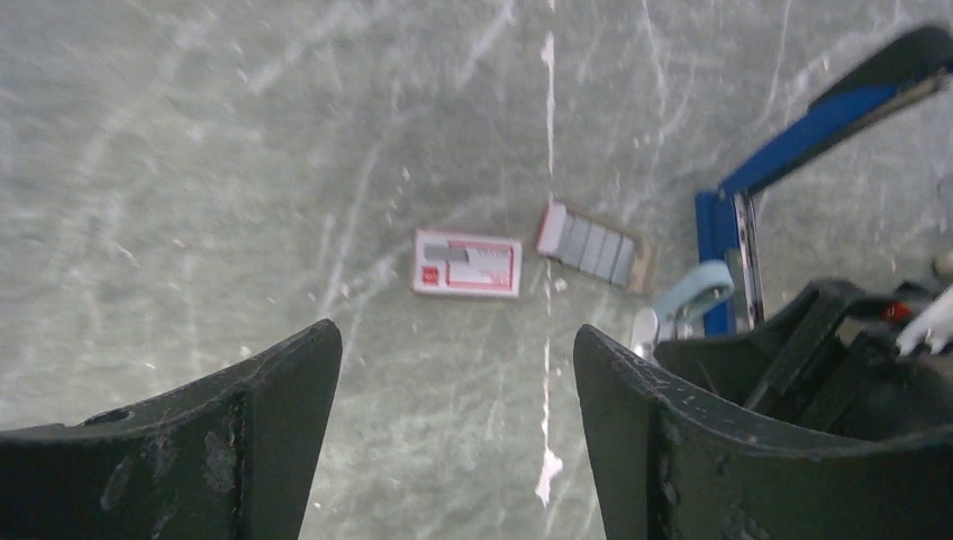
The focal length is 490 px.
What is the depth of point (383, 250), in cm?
30.7
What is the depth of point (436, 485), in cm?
31.3
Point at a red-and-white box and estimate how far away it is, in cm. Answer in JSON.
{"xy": [468, 264], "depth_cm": 30.5}
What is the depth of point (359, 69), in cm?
30.5
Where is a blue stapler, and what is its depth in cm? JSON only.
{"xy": [901, 73], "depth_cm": 24.0}
